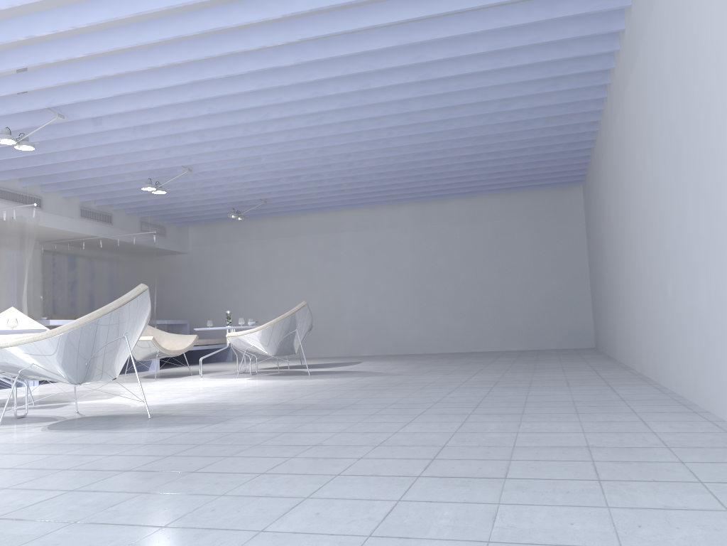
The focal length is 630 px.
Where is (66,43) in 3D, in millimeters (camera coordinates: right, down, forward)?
(-2113, -1628, 4477)

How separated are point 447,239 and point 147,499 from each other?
8.99 metres

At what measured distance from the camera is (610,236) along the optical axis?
20.9 ft

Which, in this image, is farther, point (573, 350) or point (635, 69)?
point (573, 350)

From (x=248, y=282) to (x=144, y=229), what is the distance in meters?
2.01

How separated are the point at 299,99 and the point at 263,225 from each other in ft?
19.9

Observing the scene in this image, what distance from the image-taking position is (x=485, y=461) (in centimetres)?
202

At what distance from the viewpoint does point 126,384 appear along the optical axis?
6.27m

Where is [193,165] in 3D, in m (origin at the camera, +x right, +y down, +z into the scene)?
(-2.09, -1.32, 7.74)

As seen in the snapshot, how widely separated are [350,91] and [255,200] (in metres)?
4.73

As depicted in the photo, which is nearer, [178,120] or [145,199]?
[178,120]

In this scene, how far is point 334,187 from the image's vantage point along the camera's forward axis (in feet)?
29.8

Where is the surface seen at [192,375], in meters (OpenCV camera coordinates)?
(-2.02, 1.20, 7.40)

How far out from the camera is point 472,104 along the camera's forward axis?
6.11 metres

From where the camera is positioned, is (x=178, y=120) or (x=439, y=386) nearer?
(x=439, y=386)

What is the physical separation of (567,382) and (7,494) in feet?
11.9

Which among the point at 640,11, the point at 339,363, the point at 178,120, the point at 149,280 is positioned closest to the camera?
the point at 640,11

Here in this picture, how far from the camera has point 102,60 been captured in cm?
481

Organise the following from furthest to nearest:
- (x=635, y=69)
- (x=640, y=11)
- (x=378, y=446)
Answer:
(x=635, y=69) → (x=640, y=11) → (x=378, y=446)

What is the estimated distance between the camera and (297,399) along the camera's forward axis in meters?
4.12

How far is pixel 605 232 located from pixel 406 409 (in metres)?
4.36

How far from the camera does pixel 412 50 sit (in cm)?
485

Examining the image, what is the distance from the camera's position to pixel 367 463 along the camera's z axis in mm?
2070
